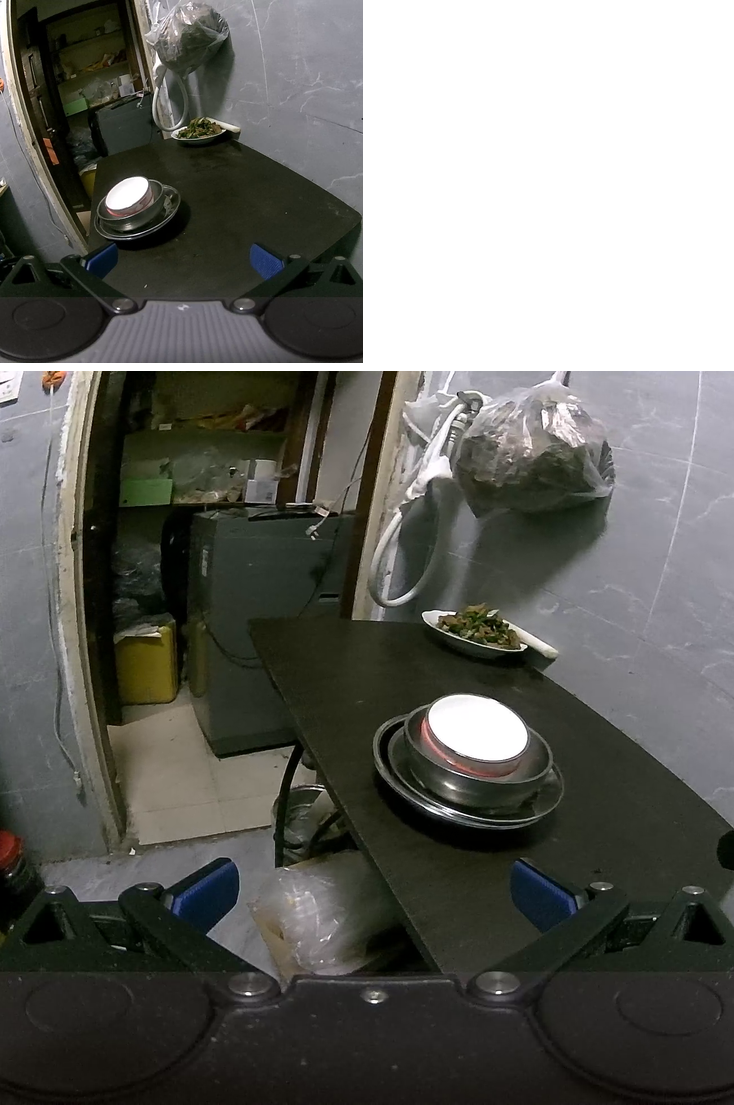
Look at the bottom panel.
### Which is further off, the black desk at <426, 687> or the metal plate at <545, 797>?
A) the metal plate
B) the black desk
B

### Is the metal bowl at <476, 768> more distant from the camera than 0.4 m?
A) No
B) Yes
A

